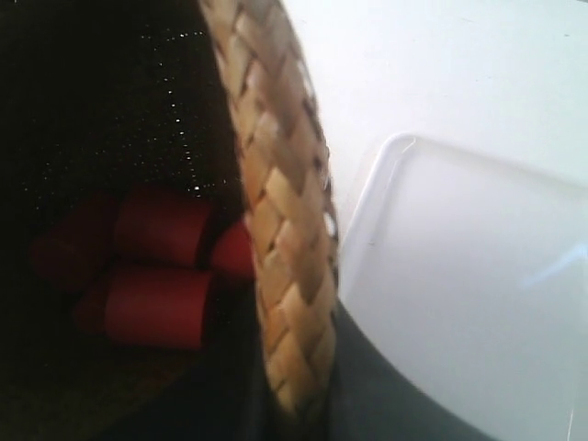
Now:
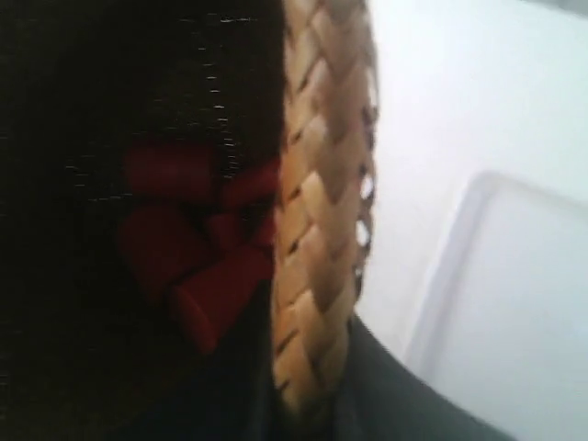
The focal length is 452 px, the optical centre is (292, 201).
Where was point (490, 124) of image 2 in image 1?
[397, 56]
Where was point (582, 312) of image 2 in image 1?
[508, 251]
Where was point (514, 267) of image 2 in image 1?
[433, 211]
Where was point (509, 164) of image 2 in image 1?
[421, 98]
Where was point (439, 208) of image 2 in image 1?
[348, 155]
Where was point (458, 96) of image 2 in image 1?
[362, 27]
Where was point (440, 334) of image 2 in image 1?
[357, 296]
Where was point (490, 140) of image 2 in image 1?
[398, 73]
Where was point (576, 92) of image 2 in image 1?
[487, 12]
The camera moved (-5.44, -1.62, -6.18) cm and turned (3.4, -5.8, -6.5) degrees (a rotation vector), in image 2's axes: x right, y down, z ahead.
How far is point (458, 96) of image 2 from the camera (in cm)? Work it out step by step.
In image 1: (362, 27)
Lens distortion: small
Corrected for the turn = (362, 27) rotated by (-3.4, 5.8, 6.5) degrees = (426, 65)
Shift in x = 426 − 458 = -32 px
Pixels from centre = 426 − 292 = 134 px
Depth = (focal length × move right − pixels from centre × move ahead) ÷ shift = (452 × (-5.44) − 134 × (-6.18)) ÷ (-32) = (-2458.88 − (-828.12)) ÷ (-32) = -1630.76 ÷ (-32) = 51.0 cm
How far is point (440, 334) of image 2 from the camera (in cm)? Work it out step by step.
In image 1: (357, 296)
Lens distortion: small
Corrected for the turn = (357, 296) rotated by (-3.4, 5.8, 6.5) degrees = (393, 336)
Shift in x = 393 − 440 = -47 px
Pixels from centre = 393 − 292 = 101 px
Depth = (focal length × move right − pixels from centre × move ahead) ÷ shift = (452 × (-5.44) − 101 × (-6.18)) ÷ (-47) = (-2458.88 − (-624.18)) ÷ (-47) = -1834.7 ÷ (-47) = 39.0 cm
